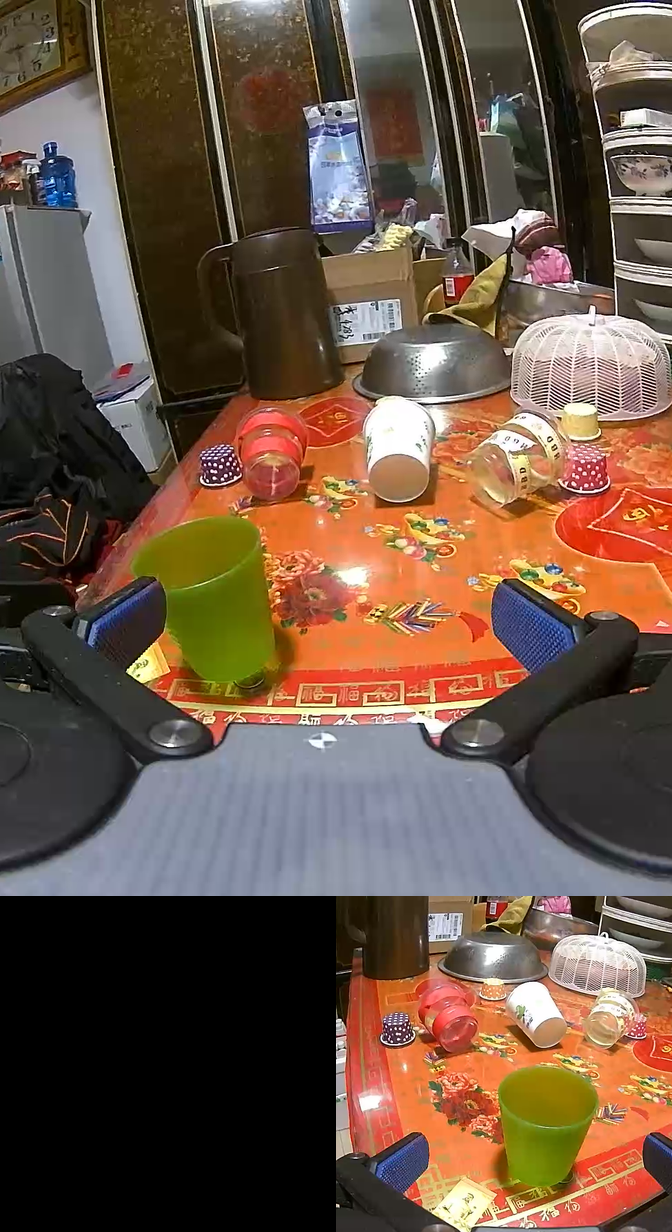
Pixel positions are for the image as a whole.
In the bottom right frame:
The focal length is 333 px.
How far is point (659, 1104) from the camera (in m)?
0.378
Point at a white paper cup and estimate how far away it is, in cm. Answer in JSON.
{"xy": [537, 1013], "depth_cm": 42.7}
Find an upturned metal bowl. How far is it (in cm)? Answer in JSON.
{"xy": [493, 957], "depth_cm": 65.3}
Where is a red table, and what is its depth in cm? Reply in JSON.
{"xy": [668, 1056], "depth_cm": 48.5}
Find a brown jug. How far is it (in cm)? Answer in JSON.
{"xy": [393, 917], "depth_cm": 56.6}
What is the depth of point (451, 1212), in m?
0.232
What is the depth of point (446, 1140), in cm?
29.6
